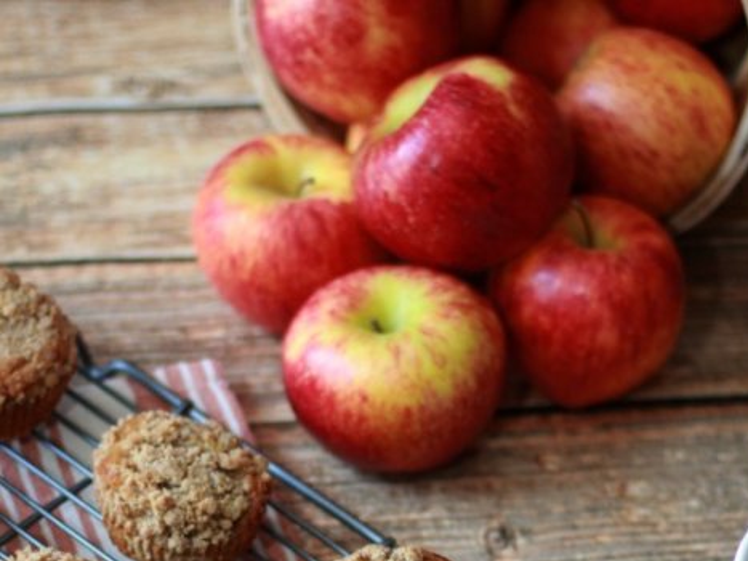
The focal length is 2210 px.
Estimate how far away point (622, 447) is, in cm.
90.3
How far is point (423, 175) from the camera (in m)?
0.870
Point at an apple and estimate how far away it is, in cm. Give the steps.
Position in the image: (463, 165)
Edge pixels: (374, 234), (551, 98)
Apparent size = √((551 - 374)² + (234 - 98)²) = 223 px
True size ≈ 8.9 cm
Depth = focal length × true size / apparent size = 2210 × 8.9 / 223 = 88.2 cm
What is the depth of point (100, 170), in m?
1.008
